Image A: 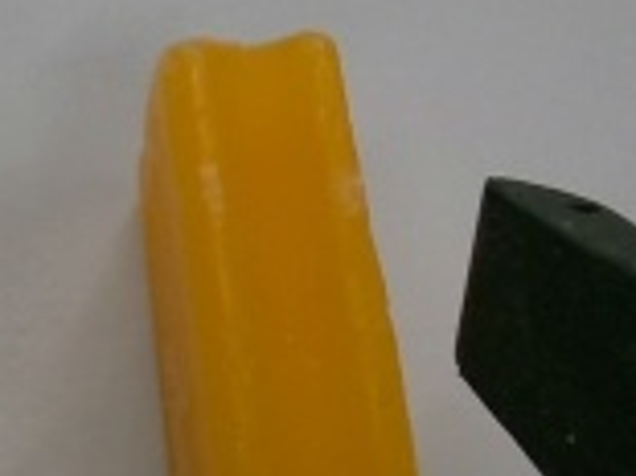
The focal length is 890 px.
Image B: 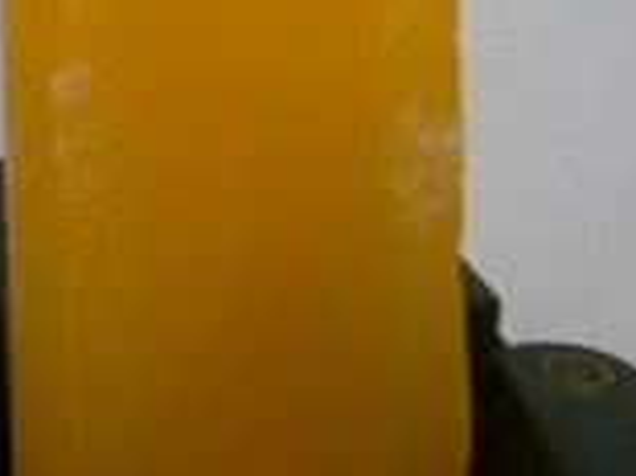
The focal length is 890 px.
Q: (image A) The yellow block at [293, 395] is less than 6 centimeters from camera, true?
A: Nope
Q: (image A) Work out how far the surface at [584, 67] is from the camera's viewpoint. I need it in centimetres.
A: 24.7
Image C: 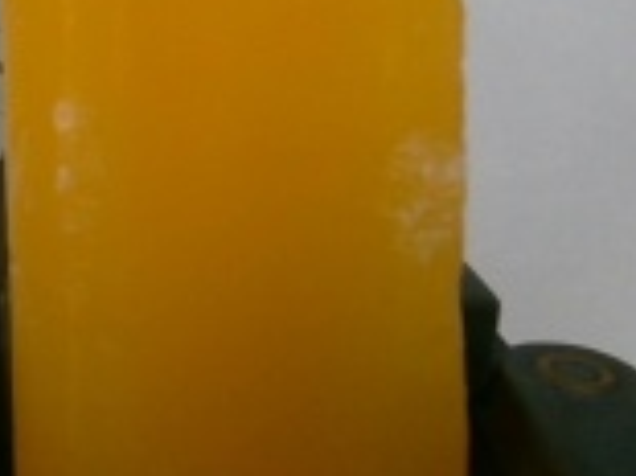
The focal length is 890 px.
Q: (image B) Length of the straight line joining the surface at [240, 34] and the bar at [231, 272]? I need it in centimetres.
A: 1.9
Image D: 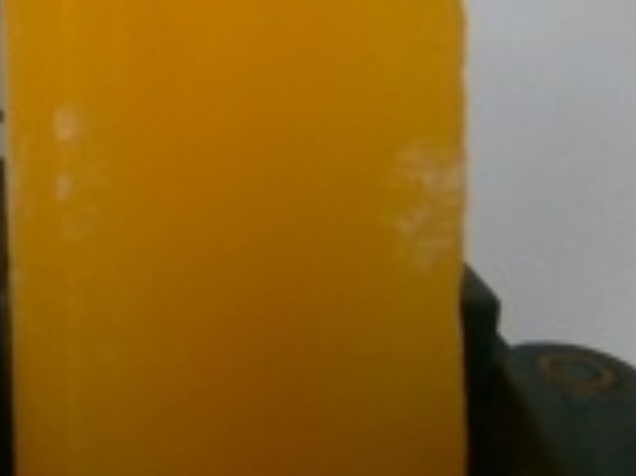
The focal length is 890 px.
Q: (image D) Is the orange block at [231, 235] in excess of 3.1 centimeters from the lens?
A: Yep
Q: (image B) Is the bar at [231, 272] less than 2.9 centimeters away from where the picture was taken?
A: Nope
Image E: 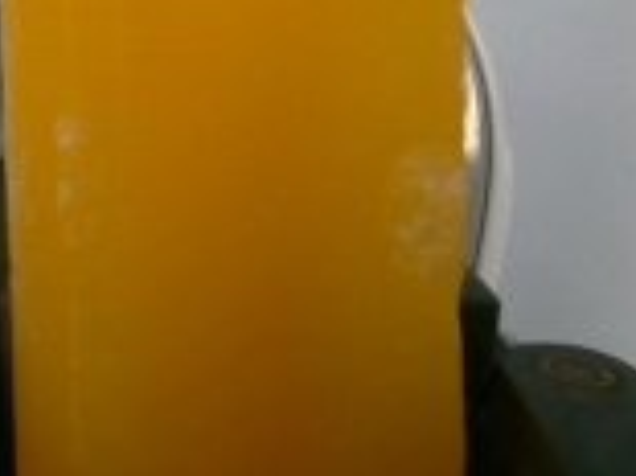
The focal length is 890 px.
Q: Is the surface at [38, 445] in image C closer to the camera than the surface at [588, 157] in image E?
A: Yep
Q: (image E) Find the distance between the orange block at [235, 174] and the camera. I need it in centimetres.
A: 7.1
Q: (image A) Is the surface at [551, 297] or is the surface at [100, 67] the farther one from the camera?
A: surface at [100, 67]
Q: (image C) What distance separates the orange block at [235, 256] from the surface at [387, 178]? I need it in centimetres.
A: 1.4
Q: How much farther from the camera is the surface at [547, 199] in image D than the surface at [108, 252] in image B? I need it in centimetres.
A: 14.4
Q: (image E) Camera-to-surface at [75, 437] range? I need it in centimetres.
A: 7.0
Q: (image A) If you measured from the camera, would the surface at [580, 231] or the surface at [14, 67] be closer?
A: surface at [580, 231]
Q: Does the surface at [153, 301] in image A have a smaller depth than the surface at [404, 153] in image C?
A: Nope
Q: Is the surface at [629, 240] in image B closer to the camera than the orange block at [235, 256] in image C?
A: Nope
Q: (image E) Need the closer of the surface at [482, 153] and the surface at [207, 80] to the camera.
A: surface at [207, 80]
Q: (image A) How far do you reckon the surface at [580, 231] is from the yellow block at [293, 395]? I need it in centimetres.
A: 4.8
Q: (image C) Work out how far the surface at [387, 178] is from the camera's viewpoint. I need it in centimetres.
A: 7.5
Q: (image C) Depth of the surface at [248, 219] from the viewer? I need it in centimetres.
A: 7.2
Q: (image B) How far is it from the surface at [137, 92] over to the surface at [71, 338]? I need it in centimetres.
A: 2.0
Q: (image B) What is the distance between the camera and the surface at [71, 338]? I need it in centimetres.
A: 6.9
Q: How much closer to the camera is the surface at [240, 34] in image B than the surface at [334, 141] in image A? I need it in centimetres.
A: 7.3
